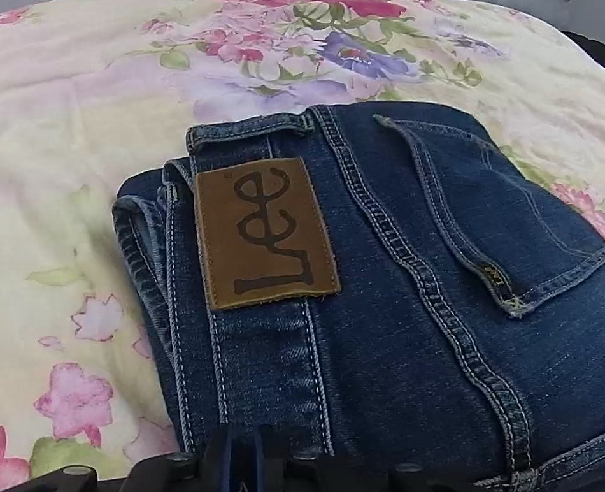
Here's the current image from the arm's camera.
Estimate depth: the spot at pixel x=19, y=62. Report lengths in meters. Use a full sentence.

The spot at pixel x=19, y=62 is at a depth of 0.360 meters.

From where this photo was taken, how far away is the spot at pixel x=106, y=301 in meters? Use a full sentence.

From the viewpoint of this photo, the spot at pixel x=106, y=301 is 0.206 meters away.

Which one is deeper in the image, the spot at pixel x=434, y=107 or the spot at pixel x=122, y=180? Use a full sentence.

Of the pair the spot at pixel x=122, y=180 and the spot at pixel x=434, y=107, the one farther out is the spot at pixel x=434, y=107.

